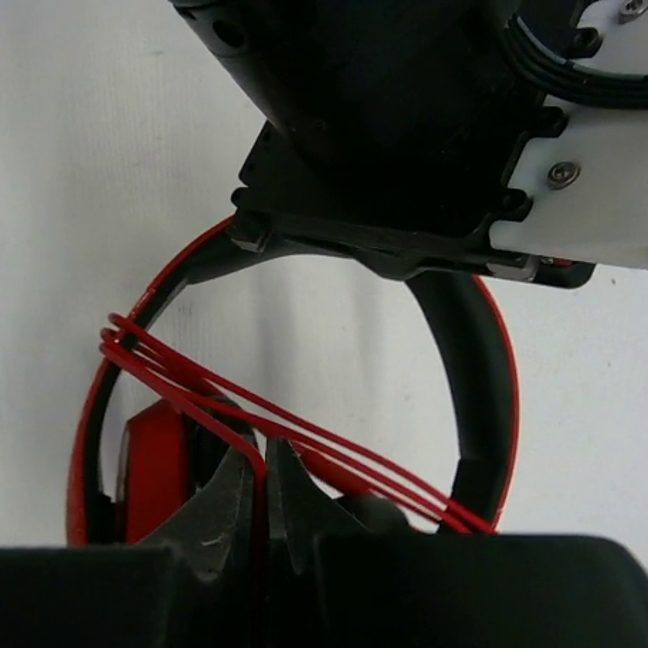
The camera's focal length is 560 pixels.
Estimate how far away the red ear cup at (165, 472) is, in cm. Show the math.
Real size ≈ 2.3 cm
Edges: (125, 472), (190, 472)
Apparent size = 190 − 125 = 65 px
Distance from the camera = focal length × real size / apparent size = 560 × 2.3 / 65 = 19.8 cm
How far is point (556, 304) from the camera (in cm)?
44.4
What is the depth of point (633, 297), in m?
0.480
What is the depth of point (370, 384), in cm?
37.9
